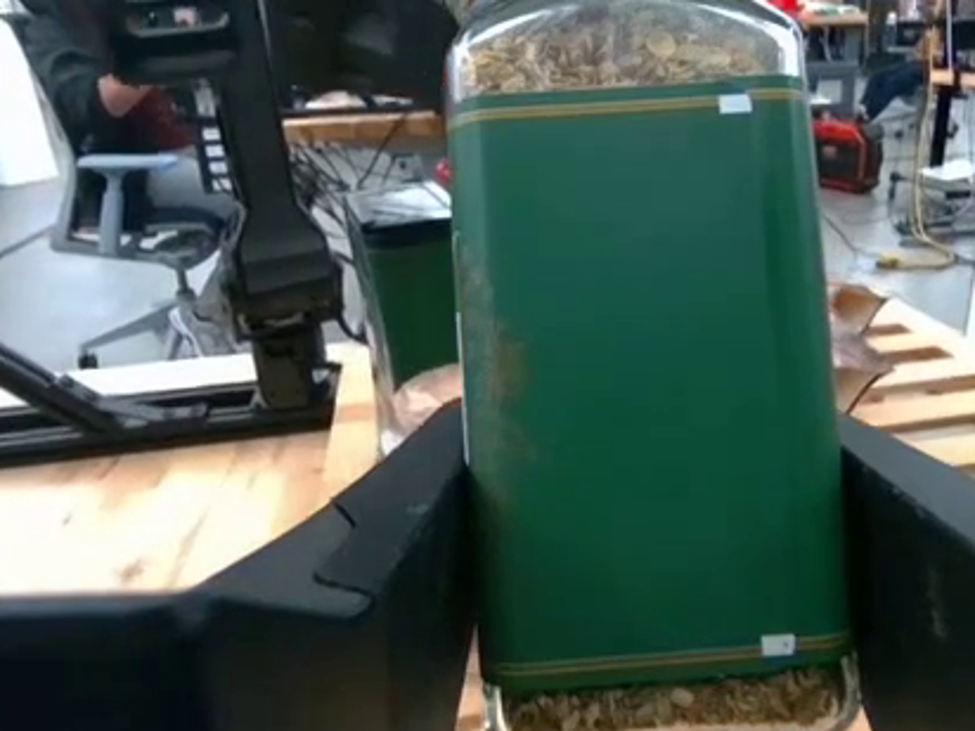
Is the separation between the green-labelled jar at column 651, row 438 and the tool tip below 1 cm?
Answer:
Nope
